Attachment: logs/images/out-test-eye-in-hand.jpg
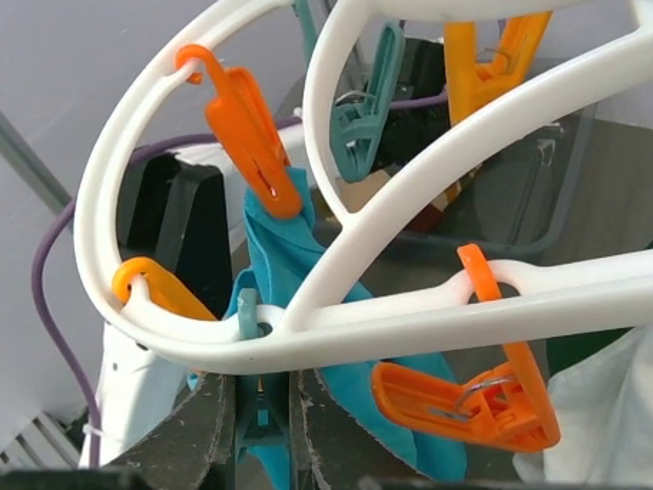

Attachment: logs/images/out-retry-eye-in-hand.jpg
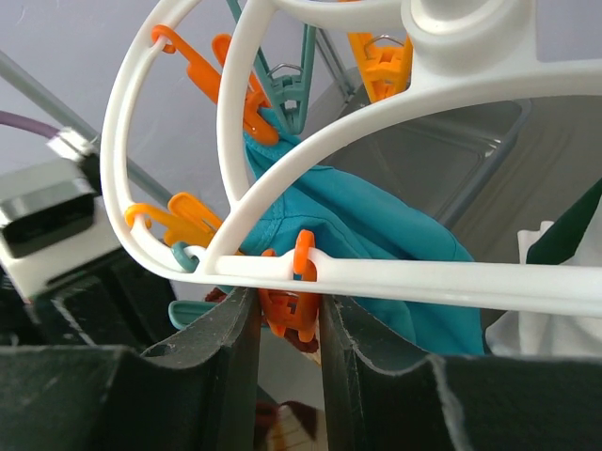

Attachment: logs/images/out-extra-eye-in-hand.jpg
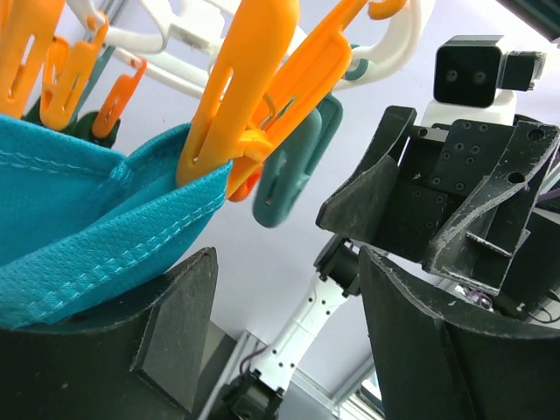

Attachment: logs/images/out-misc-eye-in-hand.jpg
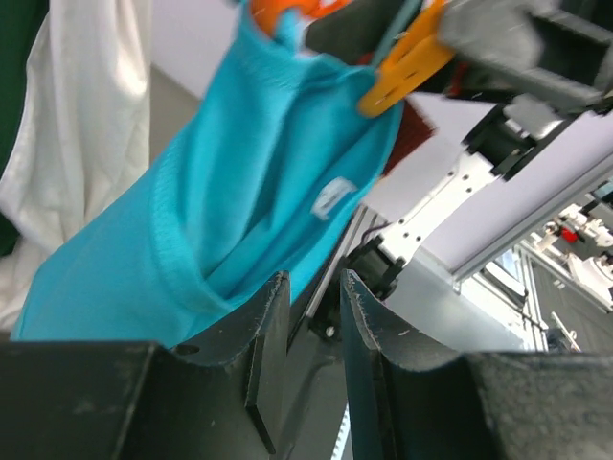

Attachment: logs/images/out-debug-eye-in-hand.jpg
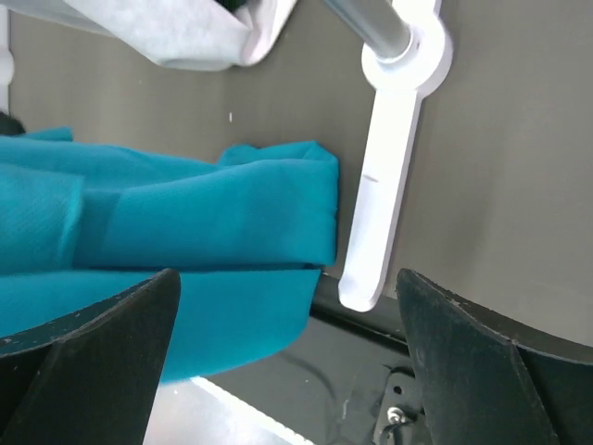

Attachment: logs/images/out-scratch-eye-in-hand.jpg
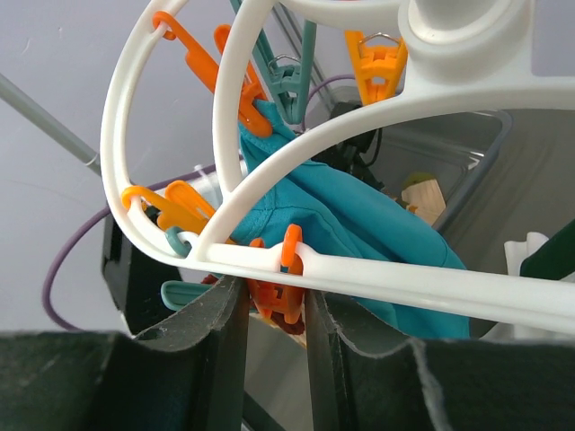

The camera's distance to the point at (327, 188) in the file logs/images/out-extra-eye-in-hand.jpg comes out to 79.0 cm.
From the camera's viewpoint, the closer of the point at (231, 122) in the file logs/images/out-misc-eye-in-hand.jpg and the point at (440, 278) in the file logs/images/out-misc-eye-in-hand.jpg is the point at (231, 122) in the file logs/images/out-misc-eye-in-hand.jpg.
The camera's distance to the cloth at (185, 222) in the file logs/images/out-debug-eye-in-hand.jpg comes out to 20.1 cm.
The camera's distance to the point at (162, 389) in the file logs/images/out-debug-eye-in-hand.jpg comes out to 42.9 cm.
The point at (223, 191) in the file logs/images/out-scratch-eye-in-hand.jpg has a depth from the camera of 11.9 cm.
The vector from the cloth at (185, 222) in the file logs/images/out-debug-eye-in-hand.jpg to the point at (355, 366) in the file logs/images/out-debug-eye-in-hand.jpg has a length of 19.4 cm.
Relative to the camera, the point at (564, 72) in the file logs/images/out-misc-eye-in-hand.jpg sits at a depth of 15.8 cm.
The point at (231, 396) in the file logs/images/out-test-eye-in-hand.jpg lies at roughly 10.5 cm from the camera.
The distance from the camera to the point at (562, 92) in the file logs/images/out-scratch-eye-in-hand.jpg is 7.3 cm.
